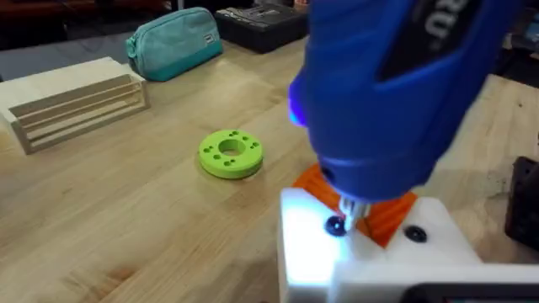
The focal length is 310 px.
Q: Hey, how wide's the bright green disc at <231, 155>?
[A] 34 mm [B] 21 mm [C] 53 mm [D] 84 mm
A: [D] 84 mm
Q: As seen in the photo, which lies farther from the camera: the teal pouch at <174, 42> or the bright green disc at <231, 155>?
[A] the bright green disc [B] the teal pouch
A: [B] the teal pouch
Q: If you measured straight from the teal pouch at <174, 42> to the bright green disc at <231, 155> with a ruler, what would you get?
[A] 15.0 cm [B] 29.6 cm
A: [B] 29.6 cm
